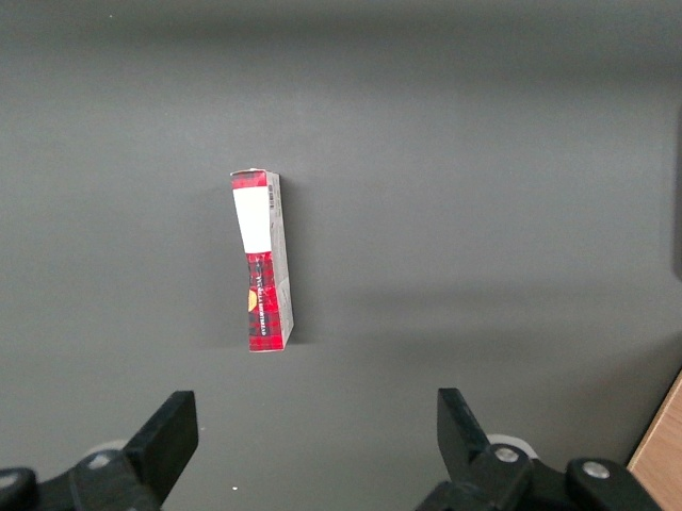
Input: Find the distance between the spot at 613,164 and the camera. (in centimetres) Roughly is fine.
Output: 51 centimetres or so.
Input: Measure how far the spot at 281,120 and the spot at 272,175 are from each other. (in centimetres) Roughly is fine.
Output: Best guess: 7 centimetres.
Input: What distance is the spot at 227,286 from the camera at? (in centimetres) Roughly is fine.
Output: Roughly 54 centimetres from the viewpoint.
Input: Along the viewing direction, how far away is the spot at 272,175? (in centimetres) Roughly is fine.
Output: Maybe 48 centimetres.
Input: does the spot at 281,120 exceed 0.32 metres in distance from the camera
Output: yes
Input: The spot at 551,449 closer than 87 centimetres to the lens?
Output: yes
